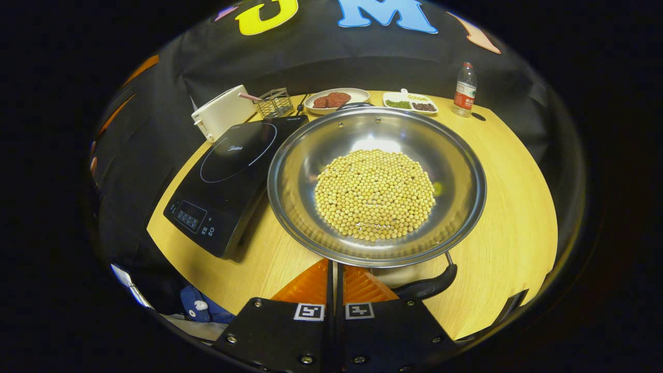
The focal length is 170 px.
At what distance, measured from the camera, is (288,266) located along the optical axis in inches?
7.68

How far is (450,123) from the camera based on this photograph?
337 millimetres

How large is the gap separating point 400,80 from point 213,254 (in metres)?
0.746

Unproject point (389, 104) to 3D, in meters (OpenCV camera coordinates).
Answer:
(0.167, -0.285, 0.411)

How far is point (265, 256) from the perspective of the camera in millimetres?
207

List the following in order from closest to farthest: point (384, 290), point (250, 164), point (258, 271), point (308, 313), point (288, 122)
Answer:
1. point (308, 313)
2. point (384, 290)
3. point (258, 271)
4. point (250, 164)
5. point (288, 122)

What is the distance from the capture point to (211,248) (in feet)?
0.546

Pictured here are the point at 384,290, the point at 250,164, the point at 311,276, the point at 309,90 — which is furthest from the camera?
the point at 309,90

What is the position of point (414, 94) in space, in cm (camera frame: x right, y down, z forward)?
(28.8, -38.4, 44.5)

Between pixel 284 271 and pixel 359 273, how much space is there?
0.127m

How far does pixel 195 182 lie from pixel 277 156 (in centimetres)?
22.6

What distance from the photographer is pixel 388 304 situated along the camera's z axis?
64 mm

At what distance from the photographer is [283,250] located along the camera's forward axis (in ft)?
0.691

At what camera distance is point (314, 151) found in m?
0.241

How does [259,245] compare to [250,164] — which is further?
[250,164]

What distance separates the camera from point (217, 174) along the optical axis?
26.5cm

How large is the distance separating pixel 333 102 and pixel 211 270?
22.09 inches

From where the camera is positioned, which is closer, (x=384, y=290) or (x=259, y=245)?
(x=384, y=290)

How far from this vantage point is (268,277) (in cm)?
18.6

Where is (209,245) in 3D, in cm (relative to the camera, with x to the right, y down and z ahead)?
(-16.7, 8.5, 16.9)

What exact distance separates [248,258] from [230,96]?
56.1 cm

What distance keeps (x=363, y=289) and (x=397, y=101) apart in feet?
1.767

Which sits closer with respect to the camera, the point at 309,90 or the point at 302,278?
the point at 302,278
